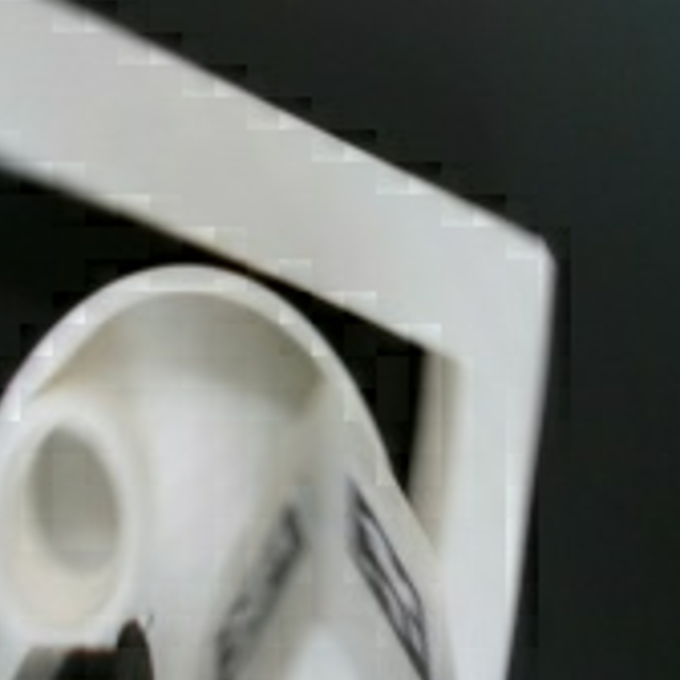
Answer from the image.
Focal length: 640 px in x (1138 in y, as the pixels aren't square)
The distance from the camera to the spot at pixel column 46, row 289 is 16.2 cm.
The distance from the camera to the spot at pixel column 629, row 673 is 19.0 cm.
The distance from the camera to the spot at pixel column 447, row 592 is 14.9 cm.
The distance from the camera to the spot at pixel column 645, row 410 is 18.8 cm.
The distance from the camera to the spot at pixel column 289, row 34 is 16.9 cm.
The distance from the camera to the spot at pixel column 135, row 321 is 15.4 cm.
